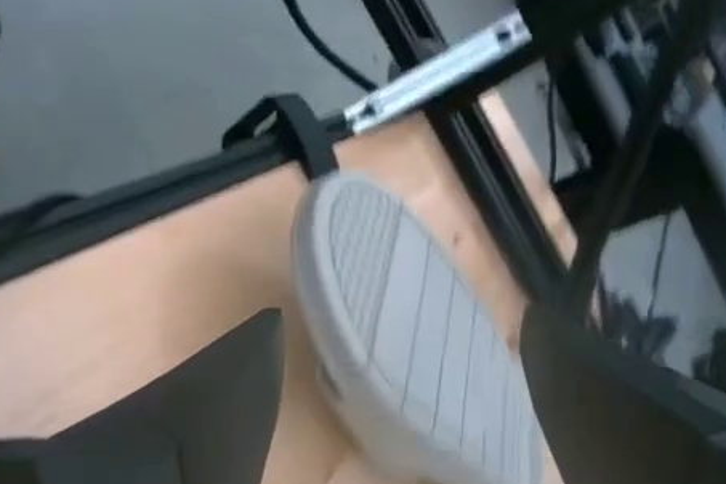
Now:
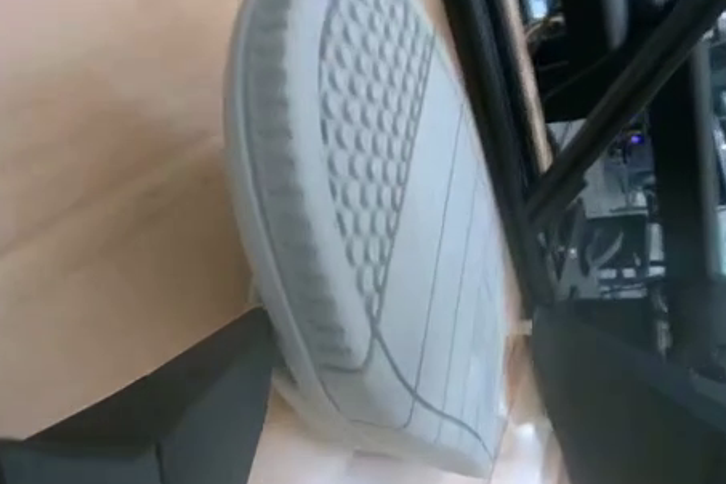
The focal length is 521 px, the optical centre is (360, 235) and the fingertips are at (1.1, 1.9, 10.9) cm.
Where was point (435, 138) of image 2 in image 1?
[409, 261]
